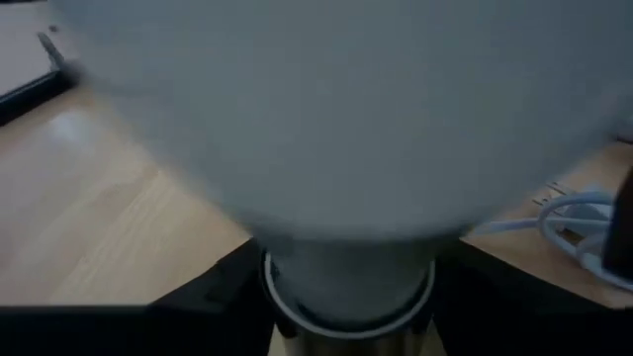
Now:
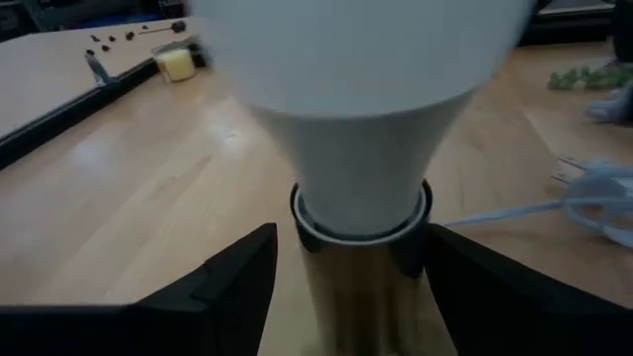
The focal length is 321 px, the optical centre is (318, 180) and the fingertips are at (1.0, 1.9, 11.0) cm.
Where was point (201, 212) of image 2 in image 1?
[145, 228]
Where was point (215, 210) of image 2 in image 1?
[160, 227]
